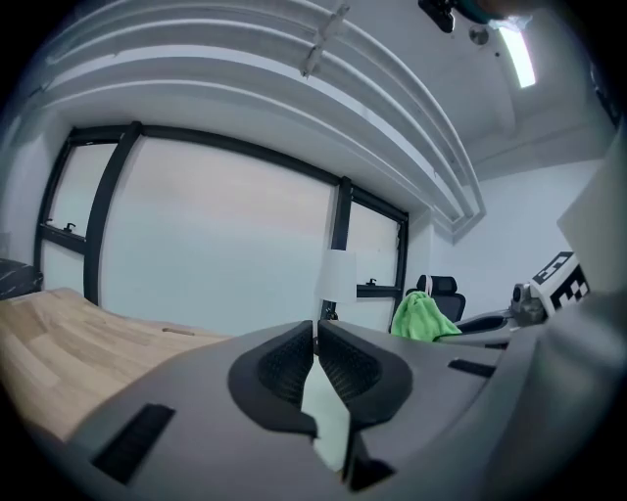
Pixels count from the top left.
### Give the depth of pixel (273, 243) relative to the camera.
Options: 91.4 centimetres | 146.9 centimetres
91.4 centimetres

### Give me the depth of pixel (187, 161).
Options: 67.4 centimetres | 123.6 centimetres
67.4 centimetres

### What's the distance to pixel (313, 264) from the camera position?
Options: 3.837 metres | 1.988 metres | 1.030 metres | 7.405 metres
1.030 metres

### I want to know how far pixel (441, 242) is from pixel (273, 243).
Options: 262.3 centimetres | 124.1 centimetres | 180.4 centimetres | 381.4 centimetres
180.4 centimetres

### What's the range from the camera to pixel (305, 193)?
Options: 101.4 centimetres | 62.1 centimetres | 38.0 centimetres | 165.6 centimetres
101.4 centimetres

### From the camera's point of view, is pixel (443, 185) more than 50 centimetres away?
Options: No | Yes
Yes

